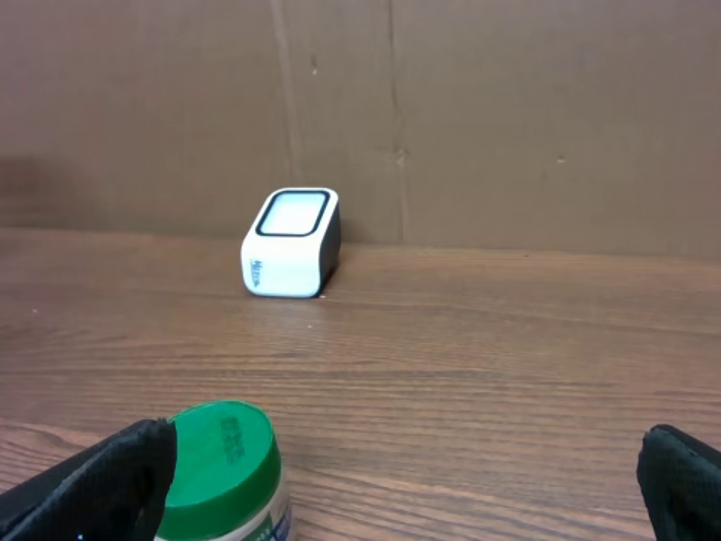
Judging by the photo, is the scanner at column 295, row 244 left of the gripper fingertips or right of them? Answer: left
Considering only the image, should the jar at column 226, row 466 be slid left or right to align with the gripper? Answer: right
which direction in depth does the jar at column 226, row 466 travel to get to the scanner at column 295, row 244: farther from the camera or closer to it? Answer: farther
